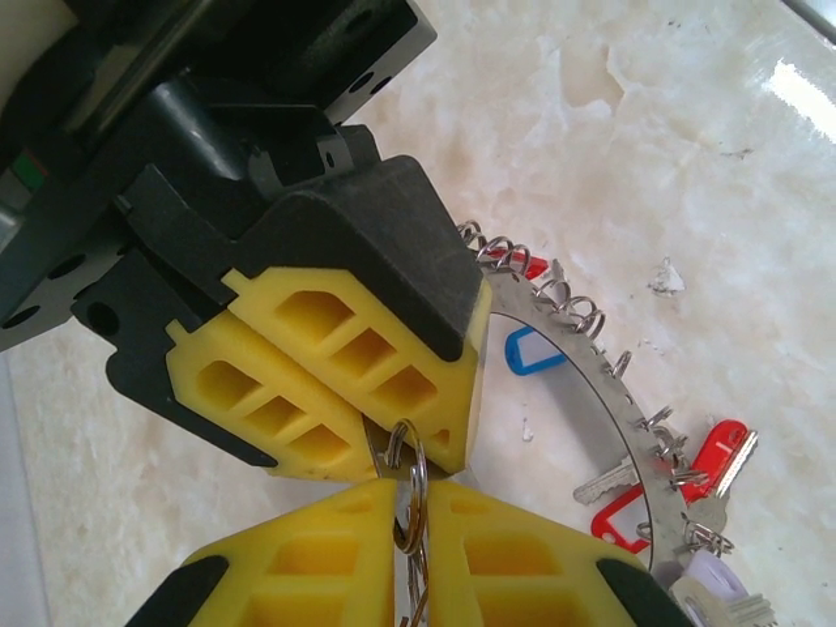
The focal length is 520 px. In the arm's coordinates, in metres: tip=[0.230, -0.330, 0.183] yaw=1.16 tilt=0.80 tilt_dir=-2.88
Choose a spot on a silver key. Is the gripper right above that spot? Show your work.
Silver key: pixel (622, 476)
Spot straight below the gripper: (613, 439)
Offset right in the picture ≈ 0.004 m
Offset up in the picture ≈ -0.017 m
Picture right, in the arm's axes = (cos(yaw), sin(yaw)) = (cos(1.16), sin(1.16)) = (0.399, 0.917)
Picture up, in the arm's axes = (-sin(yaw), cos(yaw)) = (-0.917, 0.399)
Move = offset right * picture right + offset up * picture up = 0.004 * (0.399, 0.917) + (-0.017) * (-0.917, 0.399) = (0.017, -0.003) m
Target = tip + move = (0.230, -0.330) + (0.017, -0.003) = (0.247, -0.333) m
Length of the move = sqrt(0.017^2 + (-0.003)^2) = 0.017 m
Lined up (within 0.02 m)? 0.017 < 0.02, so yes
